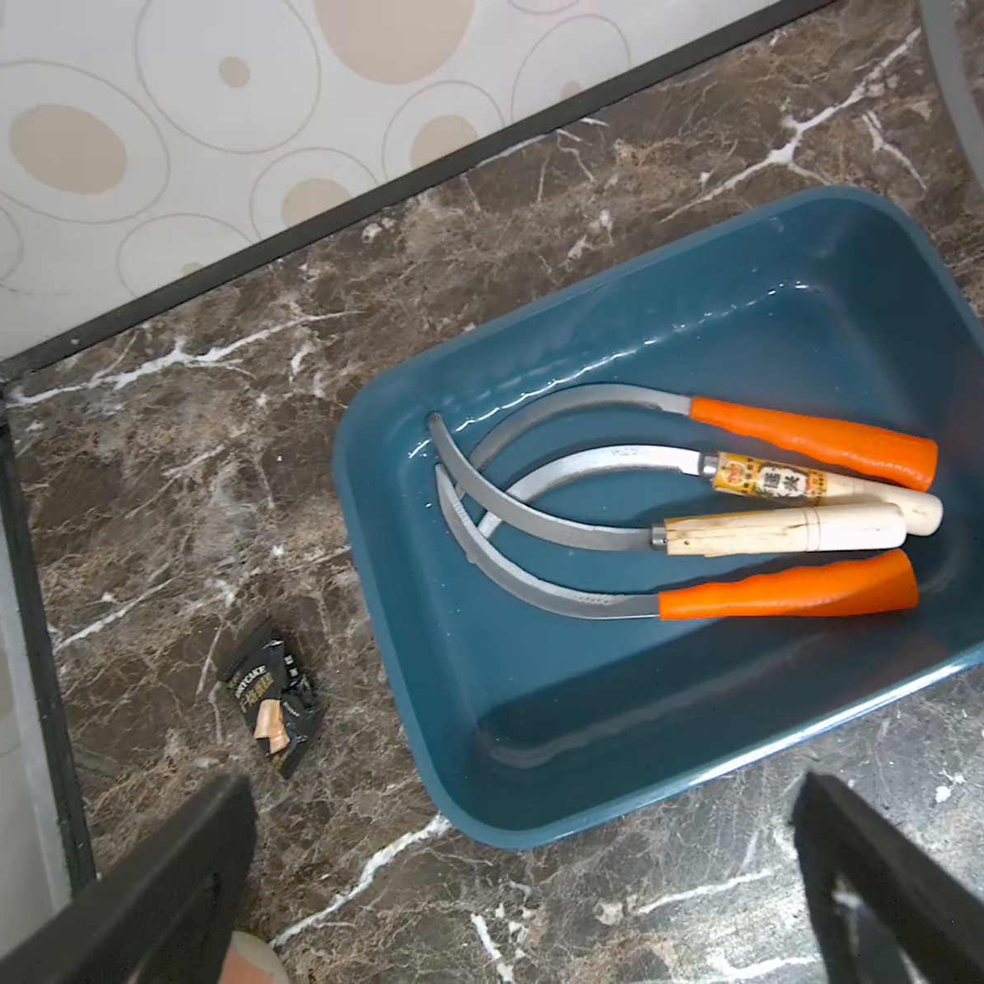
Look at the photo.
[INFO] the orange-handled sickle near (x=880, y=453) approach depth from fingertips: 24.2 centimeters.
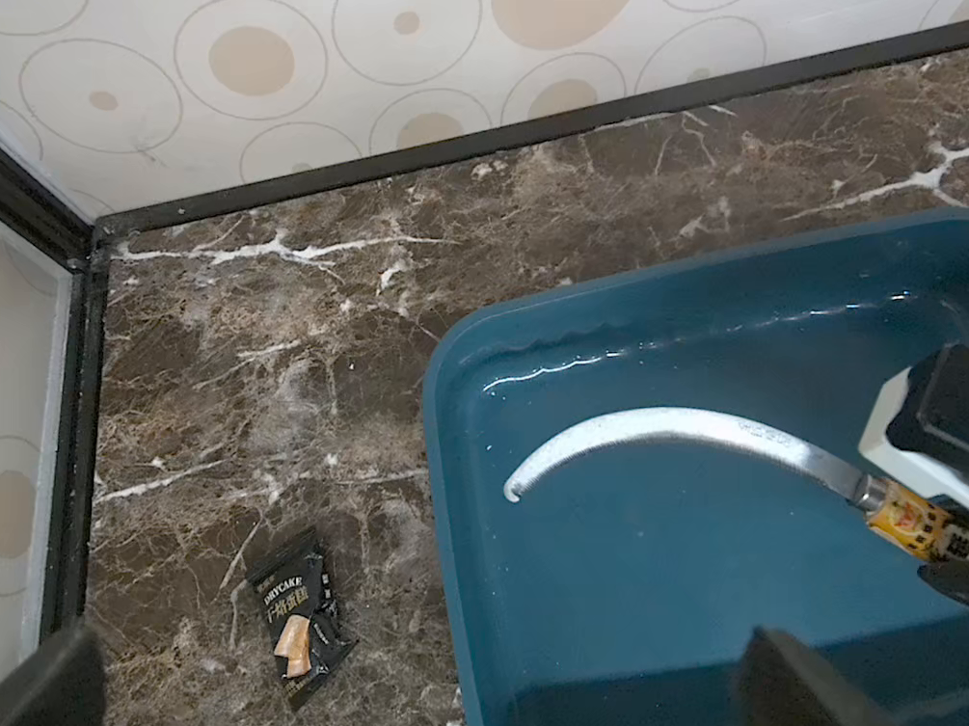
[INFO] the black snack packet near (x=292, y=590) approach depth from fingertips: 20.5 centimeters.
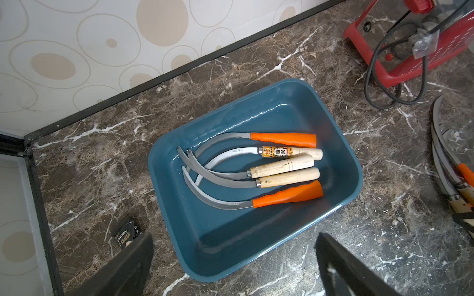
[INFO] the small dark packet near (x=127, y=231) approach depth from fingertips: 15.2 centimeters.
